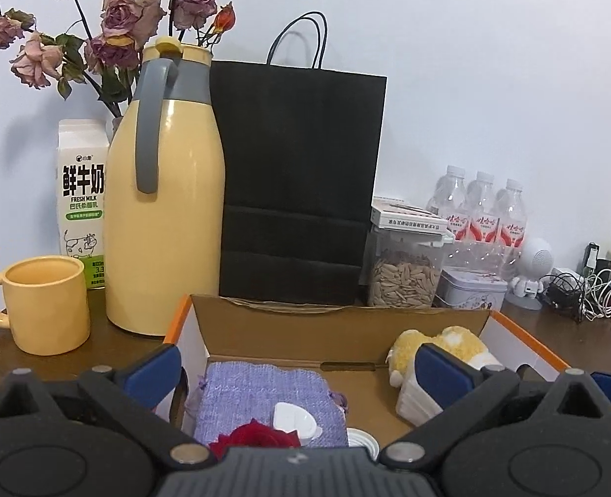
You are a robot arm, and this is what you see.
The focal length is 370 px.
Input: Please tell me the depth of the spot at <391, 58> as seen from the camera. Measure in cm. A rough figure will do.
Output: The camera is 54 centimeters from the spot at <391, 58>.
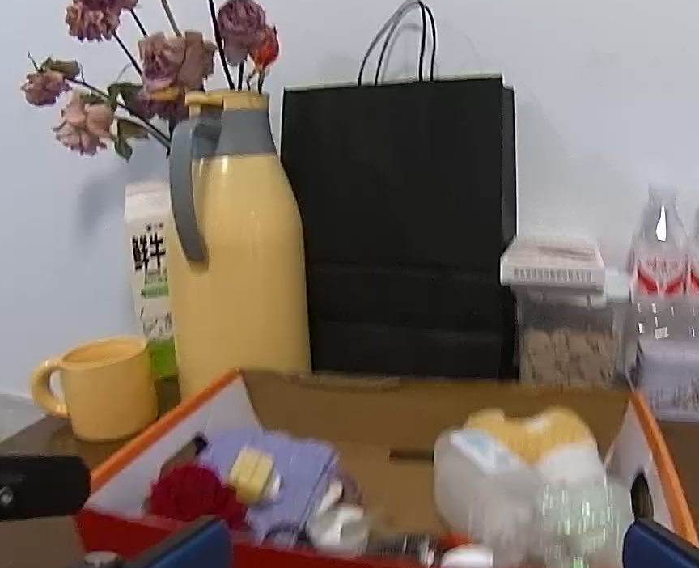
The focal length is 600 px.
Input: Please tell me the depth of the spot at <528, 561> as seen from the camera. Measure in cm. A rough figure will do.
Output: The camera is 30 centimeters from the spot at <528, 561>.
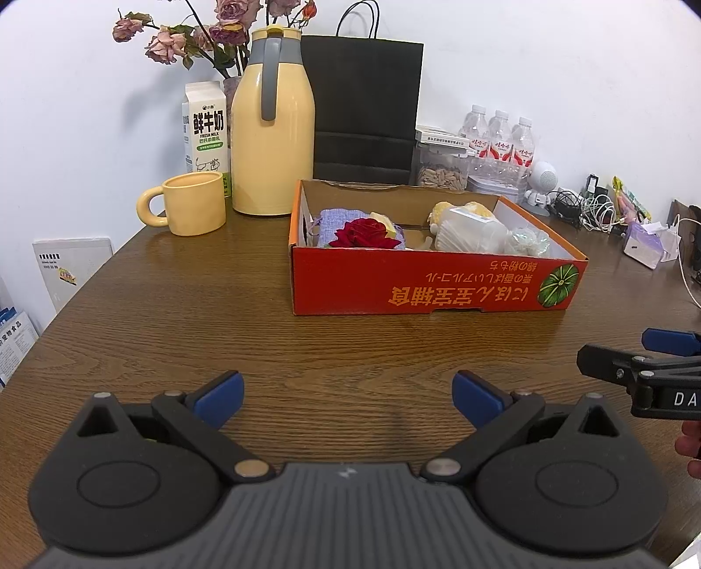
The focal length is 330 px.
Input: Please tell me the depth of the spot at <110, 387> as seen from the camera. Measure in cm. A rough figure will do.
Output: The camera is 20 centimeters from the spot at <110, 387>.
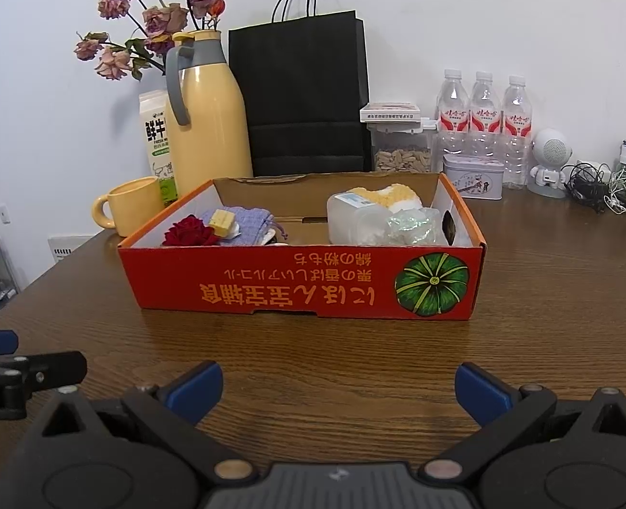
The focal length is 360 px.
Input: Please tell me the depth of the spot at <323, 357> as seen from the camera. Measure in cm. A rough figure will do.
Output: The camera is 26 centimeters from the spot at <323, 357>.
